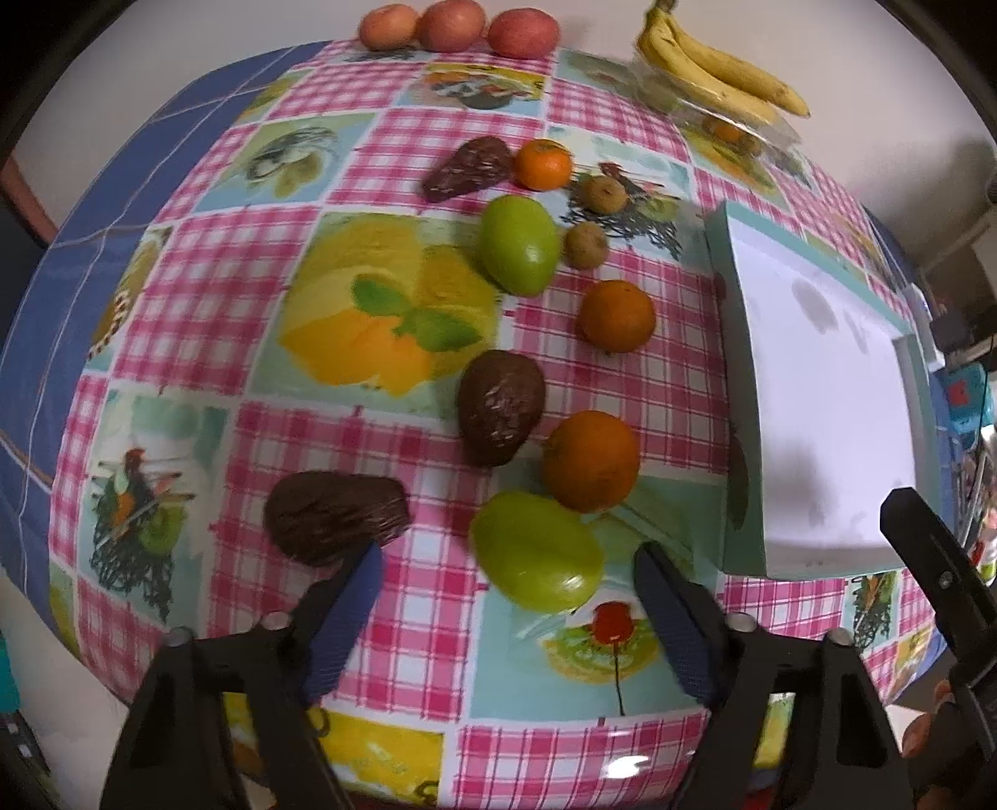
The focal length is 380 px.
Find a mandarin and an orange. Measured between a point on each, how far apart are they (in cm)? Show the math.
Mandarin: at (543, 164), depth ≈ 17.8 cm
Orange: at (591, 462), depth ≈ 13.1 cm
Difference in the image plane ≈ 16.6 cm
Depth difference = 17.8 − 13.1 = 4.7 cm
Distance = √(difference in the image plane² + depth difference²) = √(16.6² + 4.7²) = 17.3 cm
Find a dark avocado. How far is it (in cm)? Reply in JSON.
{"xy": [334, 524], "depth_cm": 12.0}
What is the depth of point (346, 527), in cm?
12.2
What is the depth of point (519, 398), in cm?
13.9
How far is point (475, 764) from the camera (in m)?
0.12
